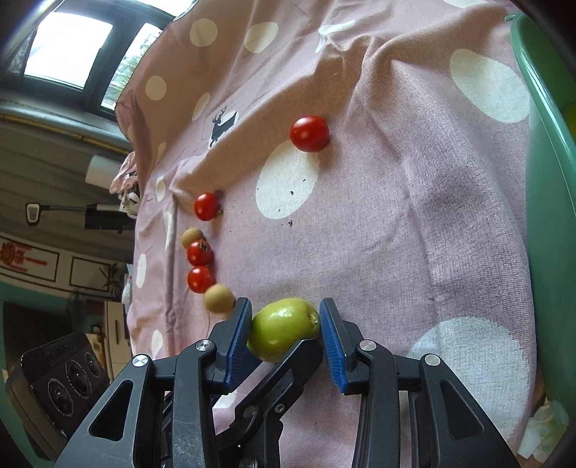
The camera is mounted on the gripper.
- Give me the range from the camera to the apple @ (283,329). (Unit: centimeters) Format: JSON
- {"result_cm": 10.6}
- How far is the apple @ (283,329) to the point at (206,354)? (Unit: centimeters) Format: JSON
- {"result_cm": 4.4}
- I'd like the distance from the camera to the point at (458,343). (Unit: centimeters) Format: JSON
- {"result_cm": 6.2}
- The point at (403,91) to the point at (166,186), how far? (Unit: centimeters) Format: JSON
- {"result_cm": 39.2}
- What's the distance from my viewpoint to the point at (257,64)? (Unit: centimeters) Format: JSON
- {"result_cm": 24.9}
